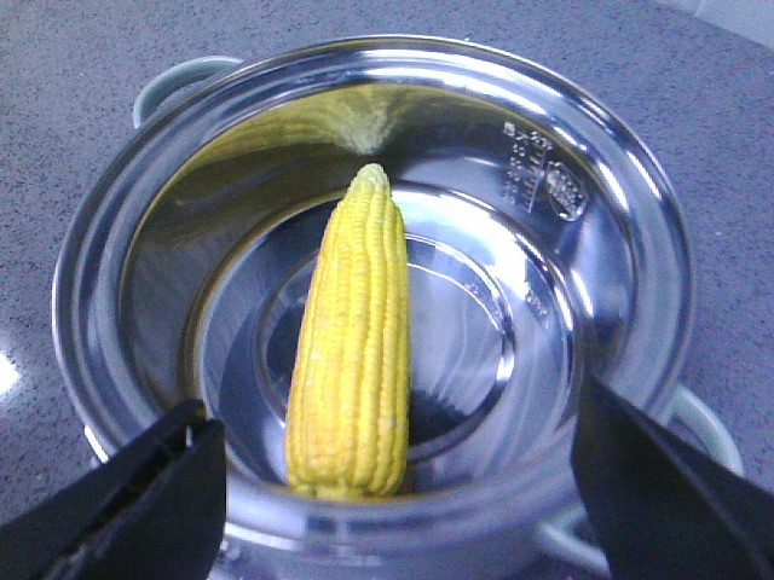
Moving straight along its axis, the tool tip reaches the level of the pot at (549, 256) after 18.2 centimeters.
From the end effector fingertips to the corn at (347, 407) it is 9.9 centimeters.
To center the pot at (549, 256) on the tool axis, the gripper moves 7.8 centimeters right and 2.4 centimeters down.
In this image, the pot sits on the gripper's right.
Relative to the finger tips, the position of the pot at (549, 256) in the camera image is higher.
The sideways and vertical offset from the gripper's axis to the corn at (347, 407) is 1.6 centimeters left and 4.8 centimeters down.
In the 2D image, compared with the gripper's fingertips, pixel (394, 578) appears lower.
